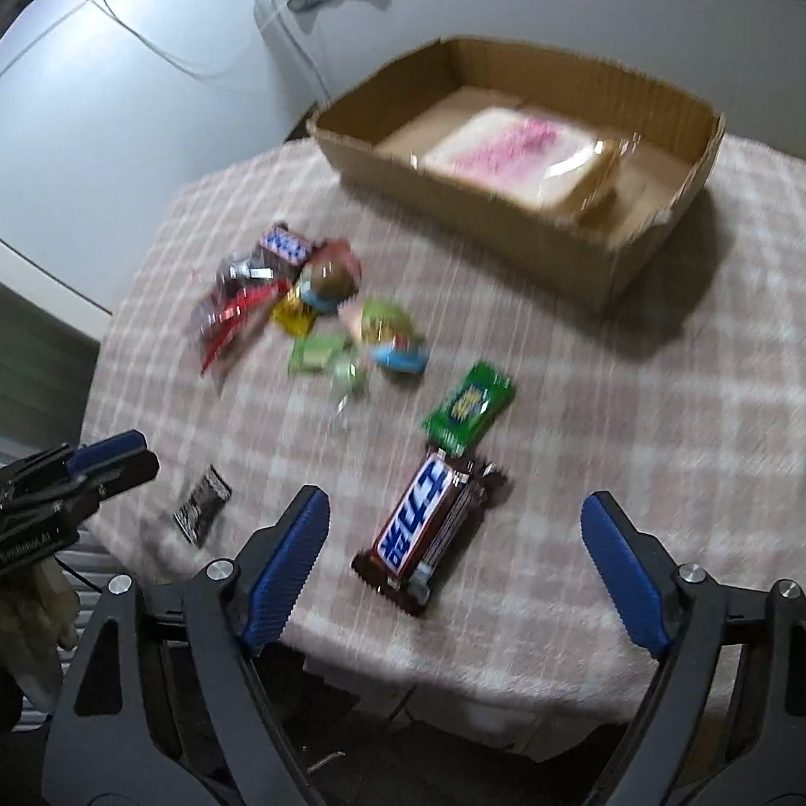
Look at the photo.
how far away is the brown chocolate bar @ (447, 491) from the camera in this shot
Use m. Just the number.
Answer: 0.158
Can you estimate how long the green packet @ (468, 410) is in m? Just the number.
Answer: 0.047
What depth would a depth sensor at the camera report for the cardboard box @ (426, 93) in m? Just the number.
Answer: 0.270
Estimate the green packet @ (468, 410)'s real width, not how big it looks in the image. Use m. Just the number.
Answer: 0.025
